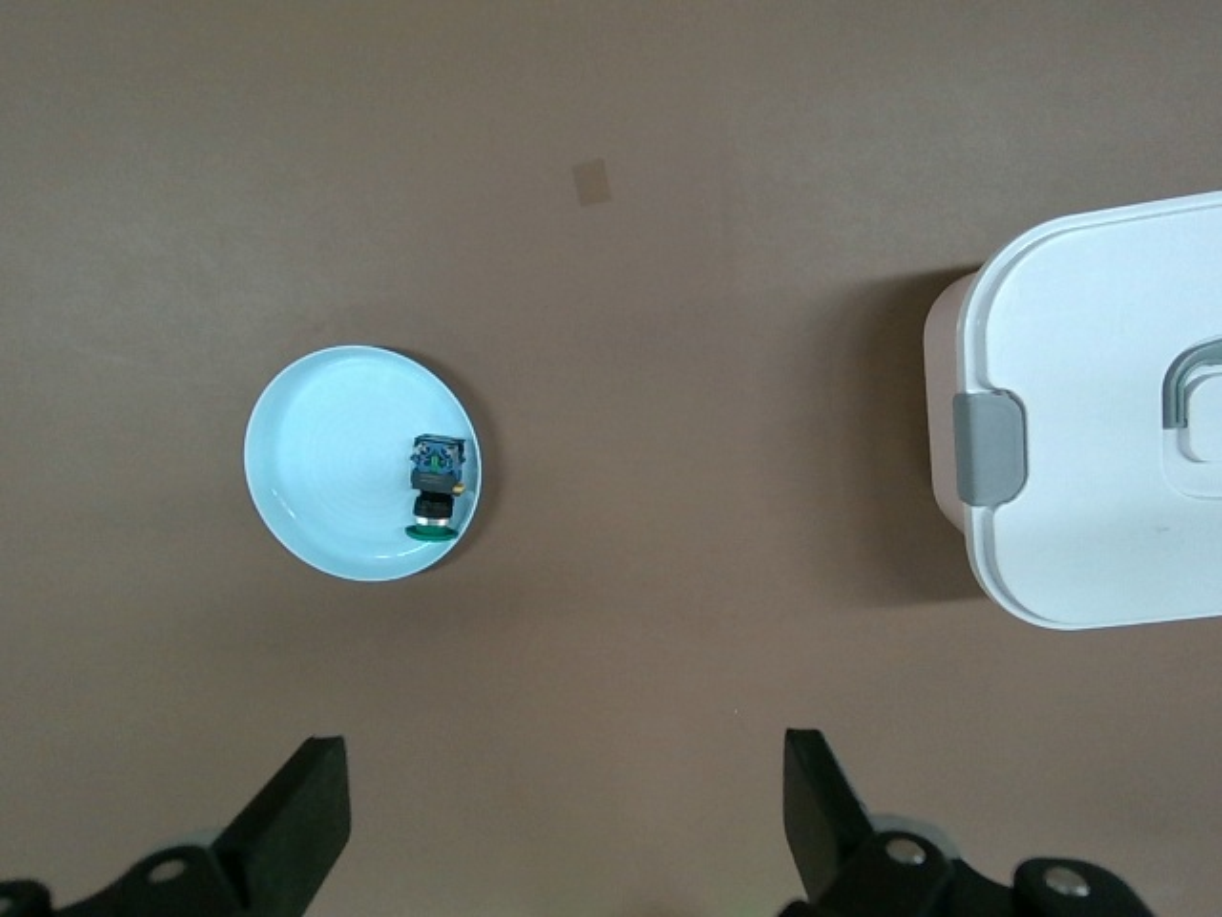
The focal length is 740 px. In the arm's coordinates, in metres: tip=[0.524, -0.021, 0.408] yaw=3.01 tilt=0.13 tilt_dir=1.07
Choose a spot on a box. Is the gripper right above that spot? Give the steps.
Box: pixel (1089, 419)
Where the gripper would land: (629, 434)
Offset right in the image: about 0.260 m
Offset up in the image: about 0.031 m
Image right, in the arm's axes = (cos(yaw), sin(yaw)) = (cos(3.01), sin(3.01)) = (-0.991, 0.131)
Image up, in the arm's axes = (-sin(yaw), cos(yaw)) = (-0.131, -0.991)
Move = offset right * image right + offset up * image up = 0.260 * (-0.991, 0.131) + 0.031 * (-0.131, -0.991) = (-0.262, 0.003) m
Target = tip + move = (0.524, -0.021) + (-0.262, 0.003) = (0.262, -0.018) m
Distance to move = sqrt((-0.262)^2 + 0.003^2) = 0.262 m
Lined up (within 0.02 m)? 0.262 >= 0.02, so no
